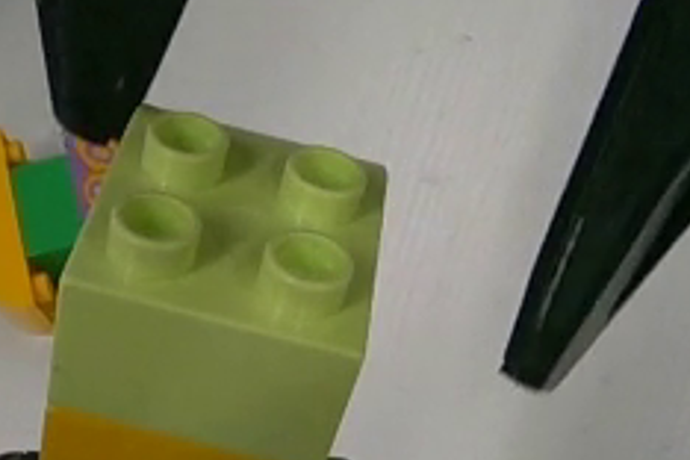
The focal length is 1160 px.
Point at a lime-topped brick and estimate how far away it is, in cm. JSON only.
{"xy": [222, 269], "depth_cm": 11.9}
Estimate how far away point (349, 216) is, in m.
0.126
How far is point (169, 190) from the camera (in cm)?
12.6
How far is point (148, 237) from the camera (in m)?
0.121
